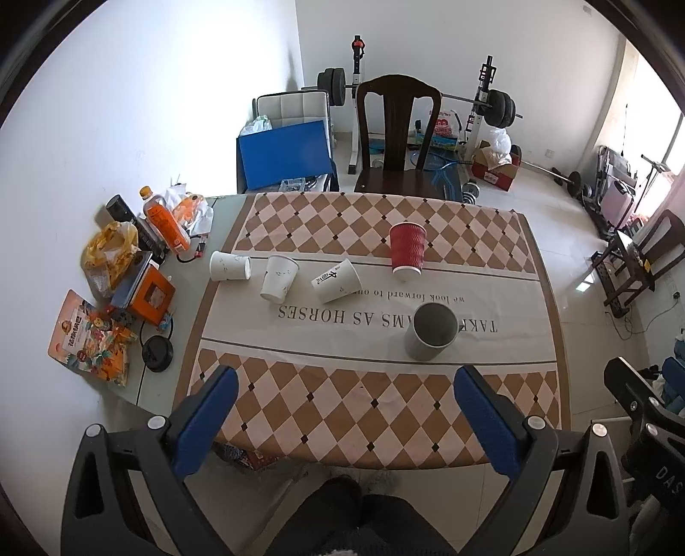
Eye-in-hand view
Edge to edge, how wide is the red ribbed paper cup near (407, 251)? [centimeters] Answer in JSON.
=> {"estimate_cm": 7.8}
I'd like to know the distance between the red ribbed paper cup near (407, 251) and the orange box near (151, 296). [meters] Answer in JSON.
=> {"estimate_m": 0.615}
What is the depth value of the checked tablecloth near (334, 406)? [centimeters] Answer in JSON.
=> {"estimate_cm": 45.9}
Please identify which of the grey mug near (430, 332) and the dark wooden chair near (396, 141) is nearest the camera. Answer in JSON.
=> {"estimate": "grey mug"}
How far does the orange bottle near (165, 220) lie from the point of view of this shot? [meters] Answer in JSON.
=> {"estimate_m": 0.557}
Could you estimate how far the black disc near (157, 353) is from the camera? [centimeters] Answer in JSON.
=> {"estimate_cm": 49.0}
